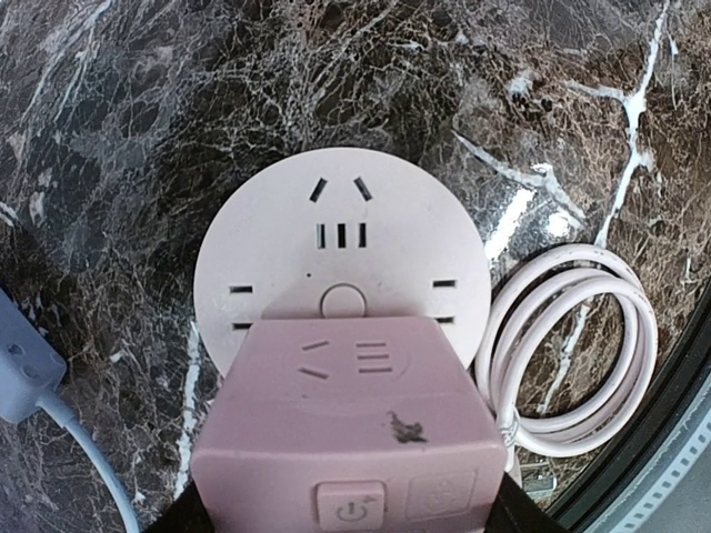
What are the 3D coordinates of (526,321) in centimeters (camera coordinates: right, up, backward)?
(7.6, -2.3, -14.9)

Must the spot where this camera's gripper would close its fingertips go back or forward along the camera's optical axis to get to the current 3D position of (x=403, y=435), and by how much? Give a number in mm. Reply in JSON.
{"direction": "back", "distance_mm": 30}

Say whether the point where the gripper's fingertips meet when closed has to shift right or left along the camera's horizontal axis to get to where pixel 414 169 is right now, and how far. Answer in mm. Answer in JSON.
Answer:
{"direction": "right", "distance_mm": 18}

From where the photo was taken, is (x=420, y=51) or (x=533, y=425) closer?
(x=420, y=51)

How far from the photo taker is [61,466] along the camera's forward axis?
0.17 metres

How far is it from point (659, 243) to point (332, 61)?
180 mm

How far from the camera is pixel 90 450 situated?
0.14 metres

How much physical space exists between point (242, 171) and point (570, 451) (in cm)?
19.3

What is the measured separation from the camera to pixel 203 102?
0.13 m

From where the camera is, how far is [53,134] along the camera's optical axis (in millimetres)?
133

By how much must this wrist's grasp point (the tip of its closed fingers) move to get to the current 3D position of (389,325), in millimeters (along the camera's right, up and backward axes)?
(10, 38, -15)

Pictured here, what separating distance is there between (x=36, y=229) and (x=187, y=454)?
0.442ft

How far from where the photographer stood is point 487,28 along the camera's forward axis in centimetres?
13.0

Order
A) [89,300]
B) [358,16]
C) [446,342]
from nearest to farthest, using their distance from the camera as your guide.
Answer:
[446,342], [358,16], [89,300]

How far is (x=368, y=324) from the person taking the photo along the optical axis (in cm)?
10.8

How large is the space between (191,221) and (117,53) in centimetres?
8.5

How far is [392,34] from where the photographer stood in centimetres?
13.1

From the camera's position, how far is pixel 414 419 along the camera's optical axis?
67mm

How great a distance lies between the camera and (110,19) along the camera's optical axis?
12.3cm

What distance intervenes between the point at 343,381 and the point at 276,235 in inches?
2.07

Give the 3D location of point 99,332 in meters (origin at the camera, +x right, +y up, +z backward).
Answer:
(-0.116, -0.030, -0.152)

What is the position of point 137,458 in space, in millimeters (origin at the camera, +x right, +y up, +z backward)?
(-113, -102, -167)

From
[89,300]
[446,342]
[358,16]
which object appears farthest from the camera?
[89,300]

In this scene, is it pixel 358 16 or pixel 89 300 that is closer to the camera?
pixel 358 16

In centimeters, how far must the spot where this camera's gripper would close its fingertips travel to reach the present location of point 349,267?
5.9

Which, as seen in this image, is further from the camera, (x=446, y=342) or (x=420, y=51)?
(x=420, y=51)

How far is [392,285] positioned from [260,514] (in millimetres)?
77
